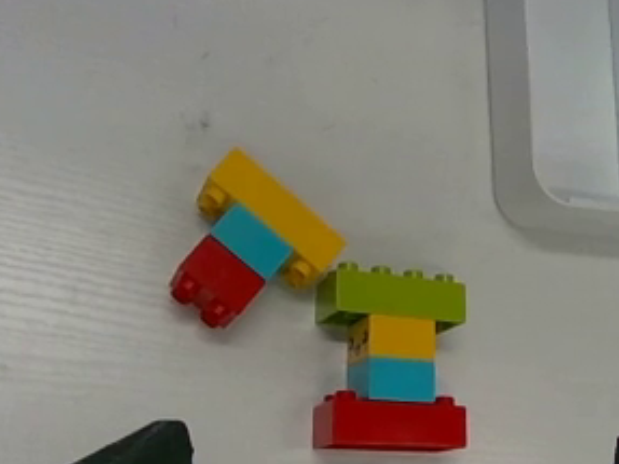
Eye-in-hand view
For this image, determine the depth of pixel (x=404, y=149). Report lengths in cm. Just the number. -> 43.4
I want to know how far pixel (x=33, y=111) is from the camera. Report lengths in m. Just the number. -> 0.386
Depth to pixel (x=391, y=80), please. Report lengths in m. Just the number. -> 0.443
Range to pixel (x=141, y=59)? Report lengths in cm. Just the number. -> 40.7
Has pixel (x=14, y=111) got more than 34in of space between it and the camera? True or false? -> False.
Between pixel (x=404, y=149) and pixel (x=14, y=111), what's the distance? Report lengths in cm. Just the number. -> 17.9
